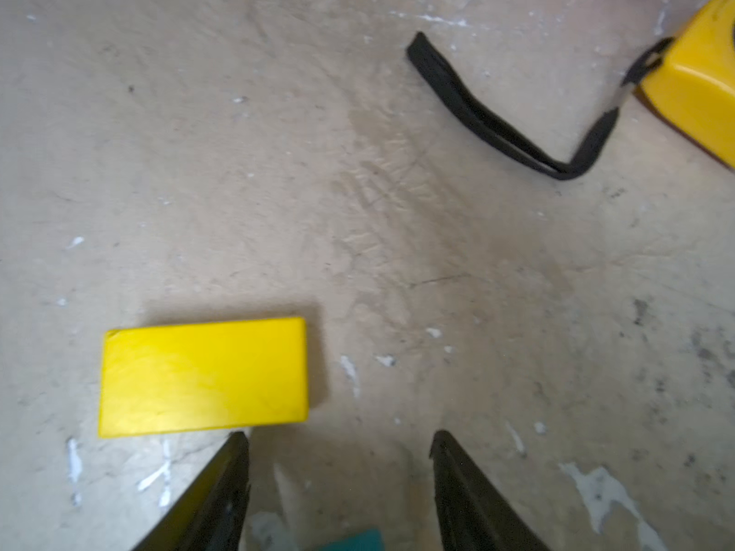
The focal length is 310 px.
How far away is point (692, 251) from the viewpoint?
136 mm

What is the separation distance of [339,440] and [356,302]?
0.04 meters

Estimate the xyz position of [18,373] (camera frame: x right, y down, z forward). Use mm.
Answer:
(-111, 29, 89)

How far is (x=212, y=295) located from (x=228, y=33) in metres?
0.10

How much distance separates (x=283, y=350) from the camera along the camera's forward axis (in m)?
0.09

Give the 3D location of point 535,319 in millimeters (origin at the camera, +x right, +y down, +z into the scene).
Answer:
(61, 15, 120)

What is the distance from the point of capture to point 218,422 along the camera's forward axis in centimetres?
8.3

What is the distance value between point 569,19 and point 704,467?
18.0cm

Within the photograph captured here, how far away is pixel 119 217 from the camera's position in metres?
0.10

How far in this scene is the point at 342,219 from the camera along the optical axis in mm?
116

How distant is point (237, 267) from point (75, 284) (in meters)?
0.05

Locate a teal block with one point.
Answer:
[353,538]

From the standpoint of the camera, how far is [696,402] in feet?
0.40

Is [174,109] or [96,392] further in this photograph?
[174,109]

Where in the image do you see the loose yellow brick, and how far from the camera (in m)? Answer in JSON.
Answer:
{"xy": [206, 377], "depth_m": 0.084}

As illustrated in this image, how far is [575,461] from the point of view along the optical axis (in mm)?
111

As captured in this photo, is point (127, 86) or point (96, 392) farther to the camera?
point (127, 86)

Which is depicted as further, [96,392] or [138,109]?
[138,109]

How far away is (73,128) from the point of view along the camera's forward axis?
108 mm
